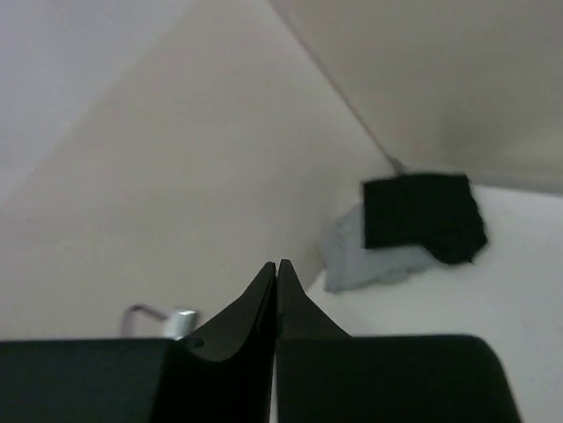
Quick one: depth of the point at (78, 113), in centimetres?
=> Roughly 63.7 centimetres.
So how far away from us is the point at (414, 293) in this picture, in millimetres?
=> The depth is 617 millimetres.
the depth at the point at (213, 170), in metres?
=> Roughly 0.765 metres from the viewpoint.
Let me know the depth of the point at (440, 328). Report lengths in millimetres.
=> Roughly 546 millimetres.
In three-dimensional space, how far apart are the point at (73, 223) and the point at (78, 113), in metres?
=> Looks like 0.186 metres.
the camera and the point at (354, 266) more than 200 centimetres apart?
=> no
